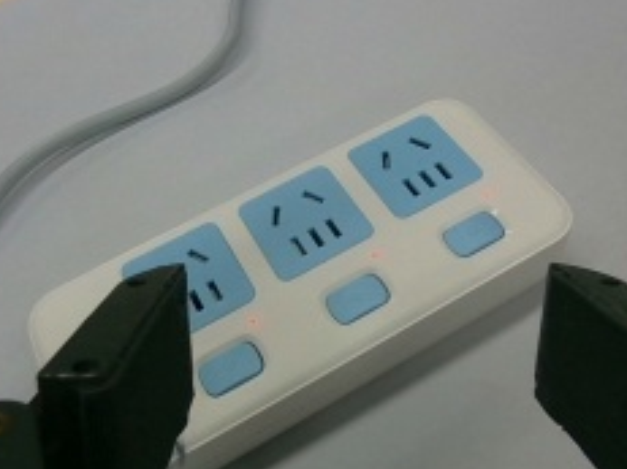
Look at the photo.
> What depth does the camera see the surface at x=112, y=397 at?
3 in
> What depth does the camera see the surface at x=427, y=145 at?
8 in
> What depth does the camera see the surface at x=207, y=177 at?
10 in
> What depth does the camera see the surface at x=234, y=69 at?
11 in
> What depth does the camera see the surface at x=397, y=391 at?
7 in
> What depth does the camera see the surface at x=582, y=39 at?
11 in
